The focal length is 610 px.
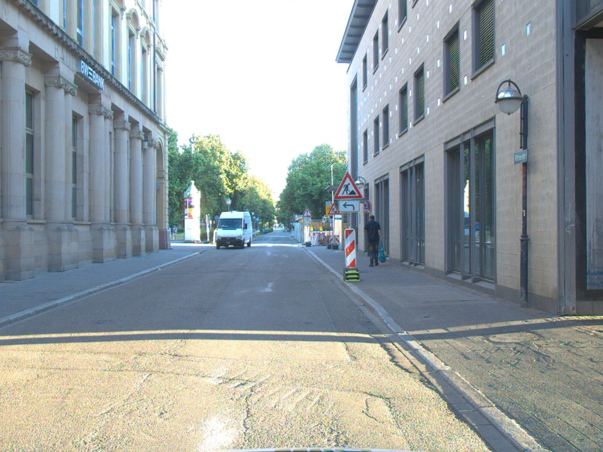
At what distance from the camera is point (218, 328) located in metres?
9.24

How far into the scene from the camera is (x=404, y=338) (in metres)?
8.66

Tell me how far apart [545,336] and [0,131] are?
47.0 feet

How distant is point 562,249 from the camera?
9491 millimetres

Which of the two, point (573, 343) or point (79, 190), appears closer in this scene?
point (573, 343)

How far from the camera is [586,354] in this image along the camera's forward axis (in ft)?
22.5

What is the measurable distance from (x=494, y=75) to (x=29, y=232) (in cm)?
1244

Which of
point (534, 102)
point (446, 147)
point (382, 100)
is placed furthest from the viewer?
point (382, 100)

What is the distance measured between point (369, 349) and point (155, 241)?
87.9 feet

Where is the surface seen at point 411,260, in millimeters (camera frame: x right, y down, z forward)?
(3682, 1103, 20402)

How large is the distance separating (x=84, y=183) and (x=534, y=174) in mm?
17562

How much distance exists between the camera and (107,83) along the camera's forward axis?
79.9 ft

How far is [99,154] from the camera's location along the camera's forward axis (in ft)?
77.6

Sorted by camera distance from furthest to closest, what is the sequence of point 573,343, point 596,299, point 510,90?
point 510,90, point 596,299, point 573,343

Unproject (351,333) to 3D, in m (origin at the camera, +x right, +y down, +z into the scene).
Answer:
(0.75, 1.53, 9.08)

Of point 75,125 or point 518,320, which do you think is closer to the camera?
point 518,320

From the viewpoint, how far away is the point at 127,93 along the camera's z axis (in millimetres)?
26805

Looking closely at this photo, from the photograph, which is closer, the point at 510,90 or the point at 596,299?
the point at 596,299

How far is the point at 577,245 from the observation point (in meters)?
9.33

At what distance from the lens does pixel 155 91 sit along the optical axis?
3434 cm

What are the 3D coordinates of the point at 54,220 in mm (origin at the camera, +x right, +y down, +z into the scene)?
(-7823, -173, 19099)

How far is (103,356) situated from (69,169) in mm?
14015

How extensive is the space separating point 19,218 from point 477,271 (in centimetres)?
1183
